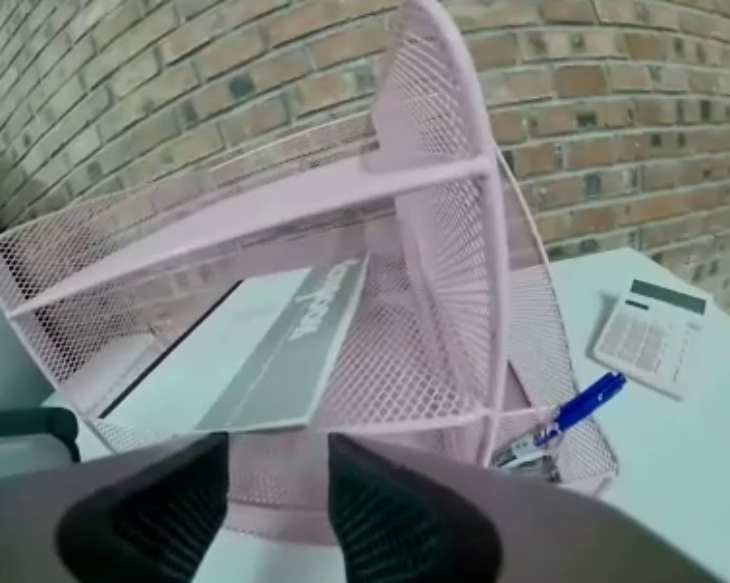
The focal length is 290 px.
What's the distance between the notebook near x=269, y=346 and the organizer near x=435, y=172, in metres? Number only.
0.111
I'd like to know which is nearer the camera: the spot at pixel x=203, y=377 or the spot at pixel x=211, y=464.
spot at pixel x=211, y=464
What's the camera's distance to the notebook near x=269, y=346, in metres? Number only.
0.138
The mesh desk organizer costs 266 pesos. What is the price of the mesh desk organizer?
266 pesos
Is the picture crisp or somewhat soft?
Somewhat soft
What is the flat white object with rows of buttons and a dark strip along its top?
It is a calculator.
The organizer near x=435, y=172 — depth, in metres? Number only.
0.064
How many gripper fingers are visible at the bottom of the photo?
Two
